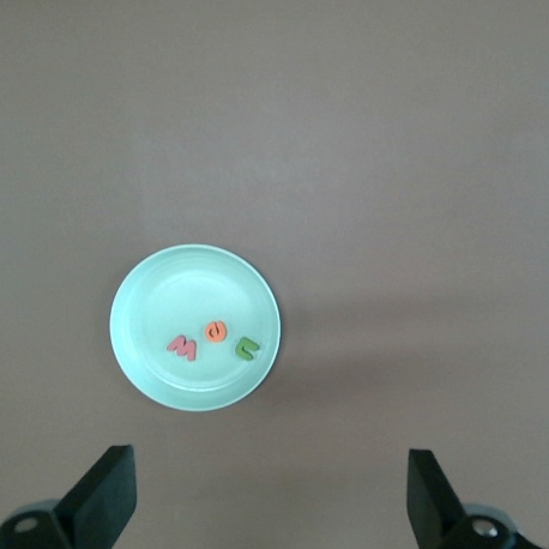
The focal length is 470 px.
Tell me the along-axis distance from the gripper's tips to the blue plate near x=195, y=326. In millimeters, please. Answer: 400
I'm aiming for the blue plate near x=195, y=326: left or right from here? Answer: left
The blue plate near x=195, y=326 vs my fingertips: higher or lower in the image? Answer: higher
